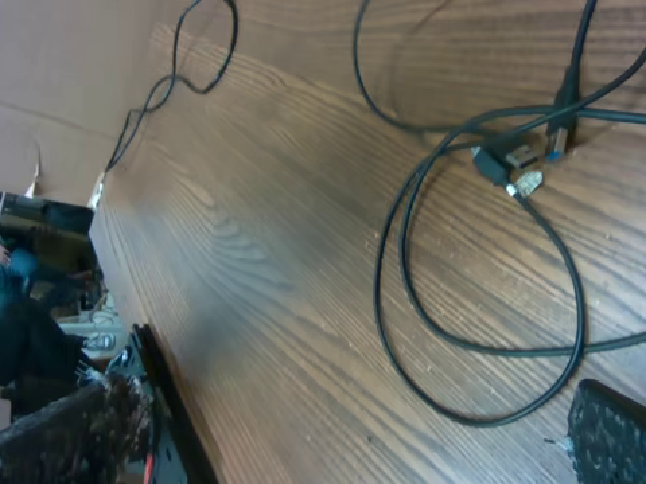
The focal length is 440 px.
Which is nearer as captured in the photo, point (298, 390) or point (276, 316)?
point (298, 390)

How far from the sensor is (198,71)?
607 mm

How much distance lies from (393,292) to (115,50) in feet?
2.459

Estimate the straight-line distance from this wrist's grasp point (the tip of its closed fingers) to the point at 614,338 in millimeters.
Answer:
156

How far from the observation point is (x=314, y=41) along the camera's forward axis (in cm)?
40.9

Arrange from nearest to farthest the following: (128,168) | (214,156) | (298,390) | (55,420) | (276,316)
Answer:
(55,420), (298,390), (276,316), (214,156), (128,168)

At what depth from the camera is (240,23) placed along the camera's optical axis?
0.534 meters

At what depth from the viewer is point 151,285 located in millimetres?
604

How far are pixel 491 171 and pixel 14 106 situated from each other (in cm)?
81.1

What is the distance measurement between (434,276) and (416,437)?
9.8 centimetres

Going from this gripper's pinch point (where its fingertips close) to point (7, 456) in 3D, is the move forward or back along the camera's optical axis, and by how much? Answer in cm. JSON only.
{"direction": "back", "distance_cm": 2.8}

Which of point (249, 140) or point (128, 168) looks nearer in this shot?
point (249, 140)

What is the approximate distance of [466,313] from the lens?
0.246m

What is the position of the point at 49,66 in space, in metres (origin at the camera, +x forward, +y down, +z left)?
(0.756, -0.291, 0.451)

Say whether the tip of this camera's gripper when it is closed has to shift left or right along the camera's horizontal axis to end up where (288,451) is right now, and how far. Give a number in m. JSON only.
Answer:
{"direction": "left", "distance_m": 0.034}

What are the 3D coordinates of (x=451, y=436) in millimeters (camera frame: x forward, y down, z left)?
(242, 110, -73)

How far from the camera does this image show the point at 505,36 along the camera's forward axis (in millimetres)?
255

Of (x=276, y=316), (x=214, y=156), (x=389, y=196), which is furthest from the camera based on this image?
(x=214, y=156)

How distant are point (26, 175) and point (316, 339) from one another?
0.718 metres

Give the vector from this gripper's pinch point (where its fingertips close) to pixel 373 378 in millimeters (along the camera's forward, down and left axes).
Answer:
(197, 57, -26)

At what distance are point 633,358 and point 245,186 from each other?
1.206ft

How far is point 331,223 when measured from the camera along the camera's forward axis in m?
0.347

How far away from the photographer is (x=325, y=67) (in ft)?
1.277

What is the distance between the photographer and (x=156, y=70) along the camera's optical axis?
745mm

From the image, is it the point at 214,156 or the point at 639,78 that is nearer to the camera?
the point at 639,78

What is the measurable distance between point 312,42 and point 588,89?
0.269m

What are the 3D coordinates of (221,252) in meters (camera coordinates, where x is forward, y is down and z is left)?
(0.475, 0.011, 0.106)
